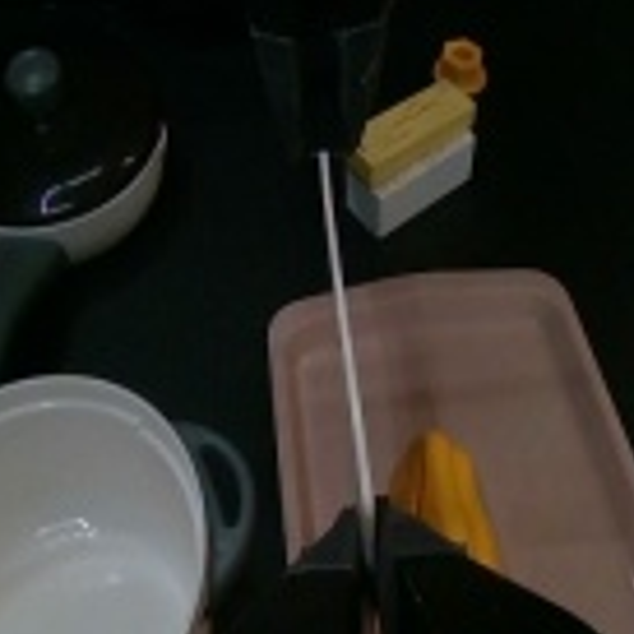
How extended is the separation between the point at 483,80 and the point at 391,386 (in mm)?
225

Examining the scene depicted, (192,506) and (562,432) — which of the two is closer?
(192,506)

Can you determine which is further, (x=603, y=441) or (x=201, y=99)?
(x=201, y=99)

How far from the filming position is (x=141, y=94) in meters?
0.424

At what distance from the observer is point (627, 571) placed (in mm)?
295

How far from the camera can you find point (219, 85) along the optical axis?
0.509 metres

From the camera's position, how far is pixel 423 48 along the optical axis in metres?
0.537

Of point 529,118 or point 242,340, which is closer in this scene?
point 242,340

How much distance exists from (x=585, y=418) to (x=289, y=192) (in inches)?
7.97

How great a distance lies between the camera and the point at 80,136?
399mm

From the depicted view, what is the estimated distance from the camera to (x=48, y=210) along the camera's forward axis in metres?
0.382

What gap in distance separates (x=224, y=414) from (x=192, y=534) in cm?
9.4

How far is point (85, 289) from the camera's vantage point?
1.314ft

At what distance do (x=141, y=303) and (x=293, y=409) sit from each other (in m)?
0.105

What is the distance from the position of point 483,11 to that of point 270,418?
336mm

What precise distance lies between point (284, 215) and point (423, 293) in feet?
0.323

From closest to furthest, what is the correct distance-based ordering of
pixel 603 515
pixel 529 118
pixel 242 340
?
pixel 603 515 → pixel 242 340 → pixel 529 118

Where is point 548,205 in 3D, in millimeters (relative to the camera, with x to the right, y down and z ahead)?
(140, -50, 439)

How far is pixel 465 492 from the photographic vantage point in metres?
0.265

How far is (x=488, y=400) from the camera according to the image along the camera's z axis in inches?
13.84

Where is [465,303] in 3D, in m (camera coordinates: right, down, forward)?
(0.078, -0.005, 0.380)

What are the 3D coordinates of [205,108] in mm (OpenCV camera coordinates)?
(-72, -101, 494)

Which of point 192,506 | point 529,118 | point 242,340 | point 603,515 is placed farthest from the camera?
point 529,118
